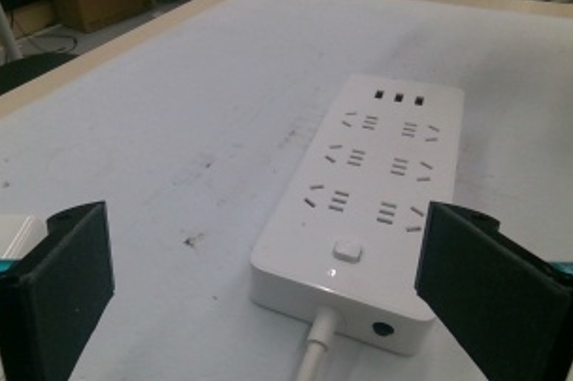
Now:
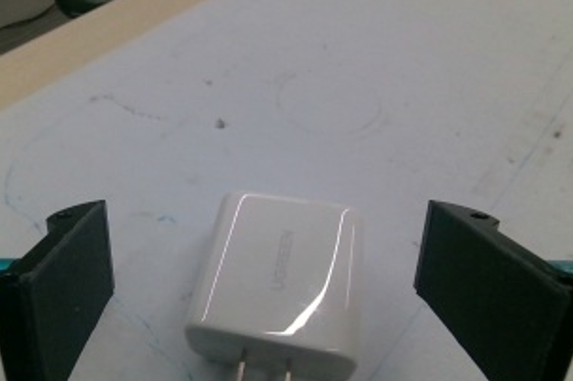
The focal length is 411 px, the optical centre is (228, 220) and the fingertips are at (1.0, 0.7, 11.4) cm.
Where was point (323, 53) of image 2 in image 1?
[87, 133]
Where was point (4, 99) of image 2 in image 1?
out of view
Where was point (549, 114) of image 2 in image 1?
[209, 154]
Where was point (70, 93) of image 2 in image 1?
out of view
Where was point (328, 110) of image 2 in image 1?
[77, 168]
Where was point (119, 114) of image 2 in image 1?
out of view
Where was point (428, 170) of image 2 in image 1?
[122, 195]
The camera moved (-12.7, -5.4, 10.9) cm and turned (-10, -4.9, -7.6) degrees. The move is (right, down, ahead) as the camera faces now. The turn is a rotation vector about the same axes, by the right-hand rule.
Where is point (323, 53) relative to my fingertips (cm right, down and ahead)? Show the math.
Match in image 1: (87, 133)
Lens distortion: small
With the camera's turn undone = (87, 133) rotated by (10, 4.9, 7.6) degrees = (136, 41)
Shift in x = 136 - 323 = -187 px
Pixels from centre = 136 - 228 = -92 px
Depth = (focal length * move right - pixels from centre * move ahead) / shift = (411 * (-12.7) - (-92) * 10.9) / (-187) = (-5219.7 - (-1002.8)) / (-187) = -4216.9 / (-187) = 22.6 cm
Right of the camera = (x - centre x) * depth / focal length = (323 - 228) * 22.6 / 411 = 5.2 cm
Down from the camera = (y - centre y) * depth / focal length = (53 - 220) * 22.6 / 411 = -9.2 cm
From the fingertips = (right, down, depth) - fingertips = (5.2, -9.2, 22.6) - (1.0, 0.7, 11.4) = (4.2, -9.9, 11.2) cm
Would closing now pinch that exact spot? no
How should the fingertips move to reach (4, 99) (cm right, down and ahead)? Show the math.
Match in image 1: out of view, so can't triangulate
Depth ~ 22.5 cm
Right of the camera ~ -12.4 cm
Down from the camera ~ -6.7 cm
From the fingertips = (right, down, depth) - fingertips = (-12.4, -6.7, 22.5) - (1.0, 0.7, 11.4) = (-13.4, -7.4, 11.1) cm
Would closing now pinch that exact spot? no
